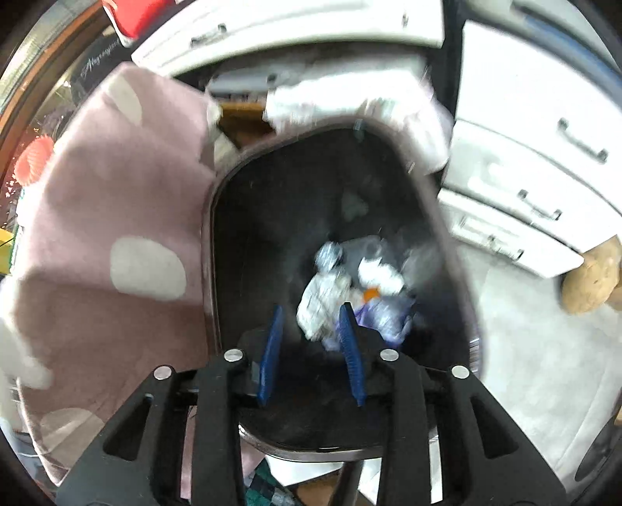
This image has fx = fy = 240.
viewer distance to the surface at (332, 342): 369 millimetres
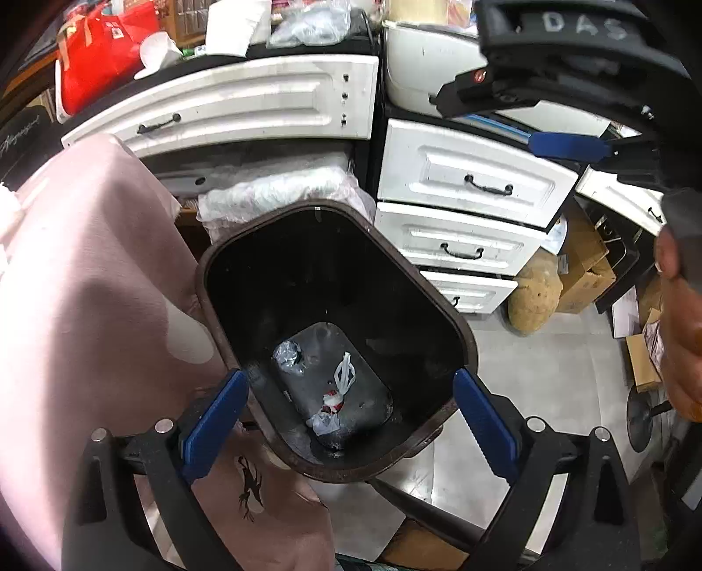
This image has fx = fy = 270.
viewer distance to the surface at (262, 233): 323 millimetres
